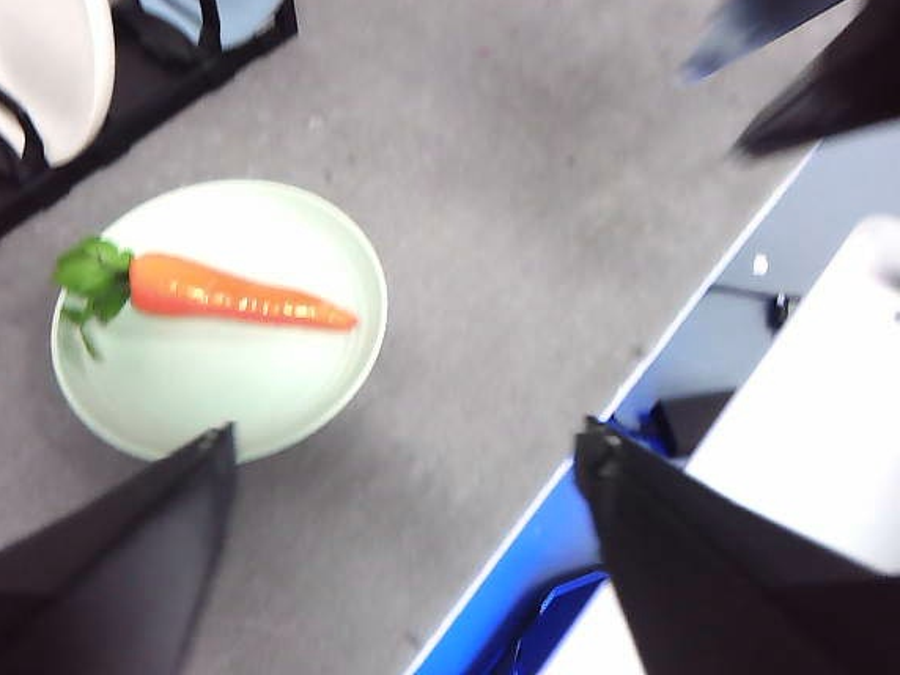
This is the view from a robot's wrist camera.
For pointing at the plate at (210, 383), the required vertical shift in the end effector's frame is down.
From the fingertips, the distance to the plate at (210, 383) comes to 328 mm.
